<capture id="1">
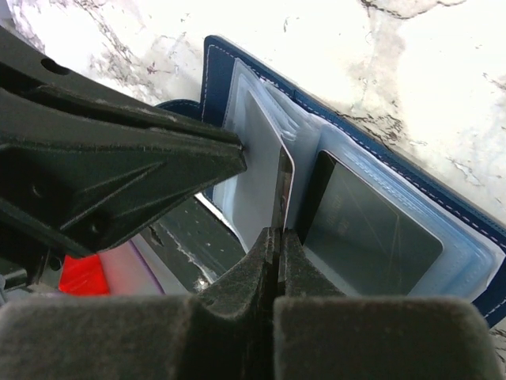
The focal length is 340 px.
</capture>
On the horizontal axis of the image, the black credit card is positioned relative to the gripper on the right.
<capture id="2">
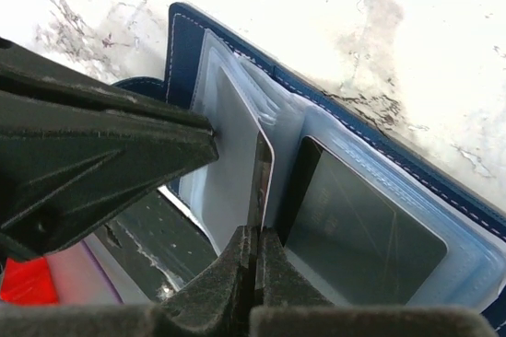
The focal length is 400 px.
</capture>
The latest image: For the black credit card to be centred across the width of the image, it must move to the left.
